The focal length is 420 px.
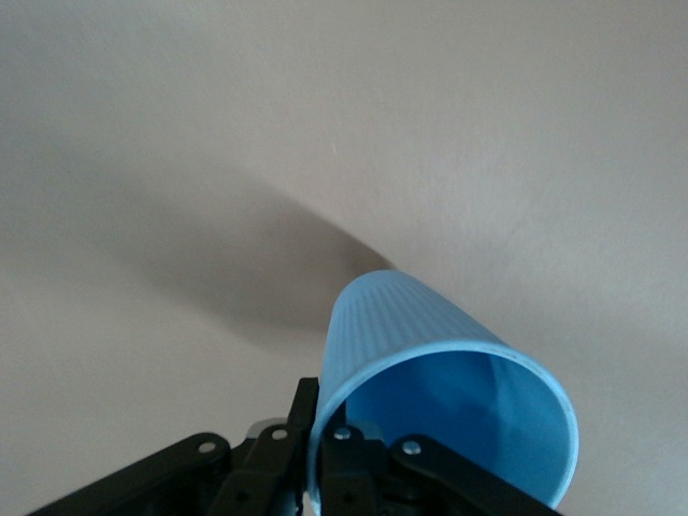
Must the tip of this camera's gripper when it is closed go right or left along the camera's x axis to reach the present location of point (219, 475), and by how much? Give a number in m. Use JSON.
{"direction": "left", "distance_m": 0.023}

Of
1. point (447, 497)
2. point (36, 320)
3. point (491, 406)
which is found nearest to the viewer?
point (447, 497)

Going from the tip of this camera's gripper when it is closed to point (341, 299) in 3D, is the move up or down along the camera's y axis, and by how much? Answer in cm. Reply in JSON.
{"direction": "up", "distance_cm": 4.4}

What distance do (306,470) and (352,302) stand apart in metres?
0.079

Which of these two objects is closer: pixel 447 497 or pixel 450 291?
pixel 447 497

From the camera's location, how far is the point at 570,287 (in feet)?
0.753

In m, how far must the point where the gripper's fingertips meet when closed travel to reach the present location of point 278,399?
0.073

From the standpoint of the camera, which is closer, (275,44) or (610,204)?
(275,44)

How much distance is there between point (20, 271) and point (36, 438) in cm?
9.4

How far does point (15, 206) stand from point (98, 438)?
12.8cm

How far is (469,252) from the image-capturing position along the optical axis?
0.218m

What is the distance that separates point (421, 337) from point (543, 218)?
13.0 cm

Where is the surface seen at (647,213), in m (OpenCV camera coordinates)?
(0.161, -0.026, 0.221)

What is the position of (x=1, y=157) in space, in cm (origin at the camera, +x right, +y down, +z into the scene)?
(-15.4, -4.7, 18.5)

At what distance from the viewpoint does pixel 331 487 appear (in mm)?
89

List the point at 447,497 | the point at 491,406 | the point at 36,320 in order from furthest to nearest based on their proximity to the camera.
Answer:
the point at 36,320 > the point at 491,406 > the point at 447,497

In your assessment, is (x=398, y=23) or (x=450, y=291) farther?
(x=450, y=291)

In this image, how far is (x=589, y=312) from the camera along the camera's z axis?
235 millimetres

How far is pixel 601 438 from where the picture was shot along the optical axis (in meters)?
0.261

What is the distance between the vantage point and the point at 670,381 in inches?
9.99

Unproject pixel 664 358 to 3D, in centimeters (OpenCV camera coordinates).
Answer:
(19.1, 5.8, 24.9)

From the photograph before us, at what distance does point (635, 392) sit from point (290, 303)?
218 mm

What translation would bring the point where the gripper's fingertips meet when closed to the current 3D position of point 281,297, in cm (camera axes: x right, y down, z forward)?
(-2.4, -4.4, 5.1)

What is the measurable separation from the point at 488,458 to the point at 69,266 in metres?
0.207

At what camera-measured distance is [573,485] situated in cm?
27.0

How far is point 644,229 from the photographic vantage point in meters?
0.224

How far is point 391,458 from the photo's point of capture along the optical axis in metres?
0.110
